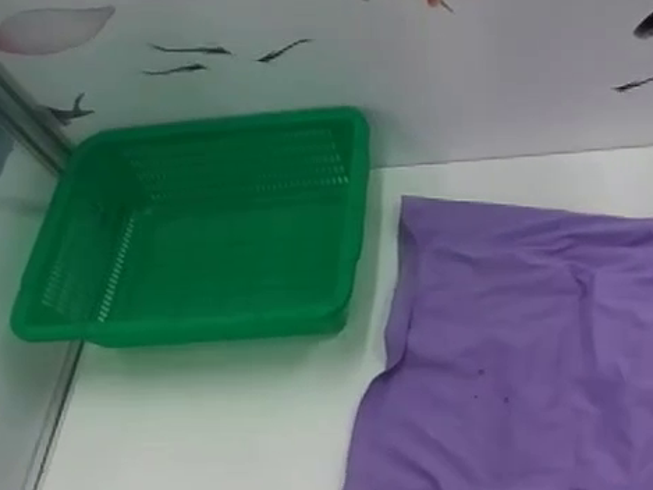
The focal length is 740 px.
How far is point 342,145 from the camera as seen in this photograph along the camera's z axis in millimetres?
865

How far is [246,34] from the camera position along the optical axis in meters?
0.808

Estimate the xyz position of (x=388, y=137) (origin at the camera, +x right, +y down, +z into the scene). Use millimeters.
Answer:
(73, -125, 872)

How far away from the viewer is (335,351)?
805 mm

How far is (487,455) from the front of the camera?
680 millimetres

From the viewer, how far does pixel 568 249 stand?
0.768 meters

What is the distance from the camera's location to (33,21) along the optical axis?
0.831m

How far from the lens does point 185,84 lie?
0.882 meters

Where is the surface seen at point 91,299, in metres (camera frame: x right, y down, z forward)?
(-0.255, 0.062, 0.915)

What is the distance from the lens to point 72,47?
85.6 centimetres

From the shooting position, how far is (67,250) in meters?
0.901

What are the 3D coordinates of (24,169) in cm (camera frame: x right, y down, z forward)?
(-32.4, -8.2, 92.9)
